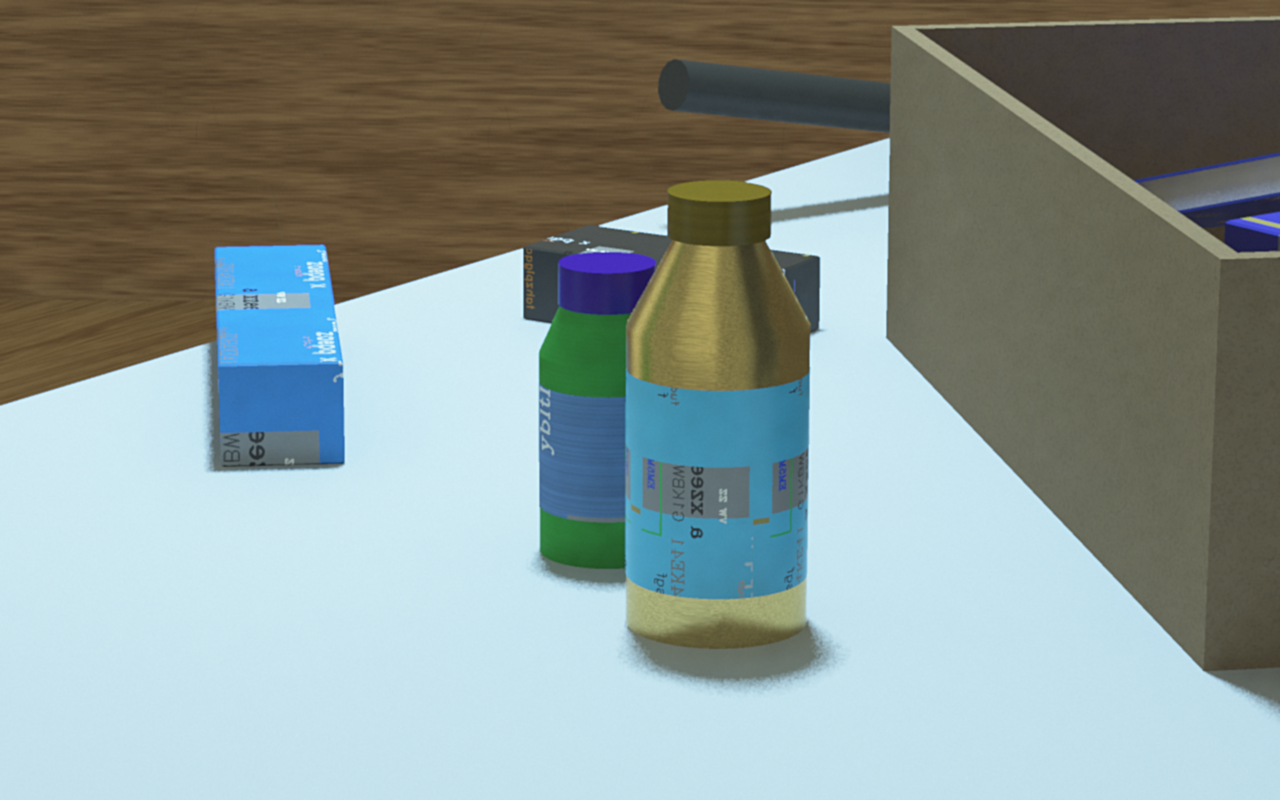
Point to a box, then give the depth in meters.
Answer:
[278,358], 1.313 meters

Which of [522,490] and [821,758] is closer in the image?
[821,758]

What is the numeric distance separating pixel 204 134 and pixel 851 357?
3.656 metres

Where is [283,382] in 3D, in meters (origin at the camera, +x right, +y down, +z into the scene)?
(-0.119, -0.006, 1.309)

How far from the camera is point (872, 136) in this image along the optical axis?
5009 mm

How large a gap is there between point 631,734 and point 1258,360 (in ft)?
0.671

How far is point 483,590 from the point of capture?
1.183 m

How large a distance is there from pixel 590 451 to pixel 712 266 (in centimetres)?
10.5

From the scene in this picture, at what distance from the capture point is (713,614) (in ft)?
3.699

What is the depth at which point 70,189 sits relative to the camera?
199.77 inches

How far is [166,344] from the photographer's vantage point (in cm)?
488.0

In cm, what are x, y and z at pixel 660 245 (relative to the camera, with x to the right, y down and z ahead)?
(0.8, -6.0, 151.4)

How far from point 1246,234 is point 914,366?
0.757 ft

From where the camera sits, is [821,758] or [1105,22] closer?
[821,758]

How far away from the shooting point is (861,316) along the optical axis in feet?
5.008

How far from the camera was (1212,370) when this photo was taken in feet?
3.584

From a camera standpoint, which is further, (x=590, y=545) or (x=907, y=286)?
(x=907, y=286)

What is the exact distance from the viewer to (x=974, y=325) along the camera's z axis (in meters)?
1.357
